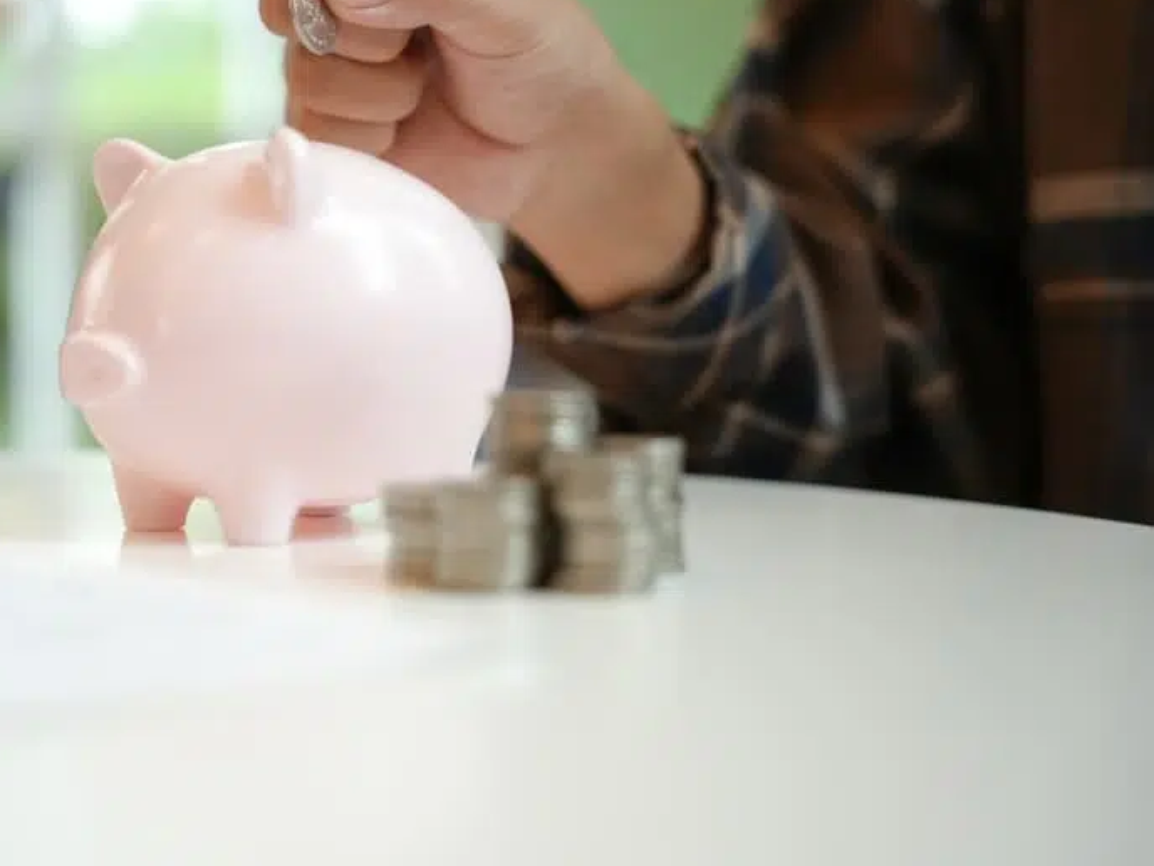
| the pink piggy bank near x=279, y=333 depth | 68.8 centimetres |
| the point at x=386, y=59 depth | 89.0 centimetres |
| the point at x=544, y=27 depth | 91.0 centimetres |
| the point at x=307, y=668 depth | 54.8 centimetres |
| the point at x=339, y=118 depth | 92.4 centimetres |
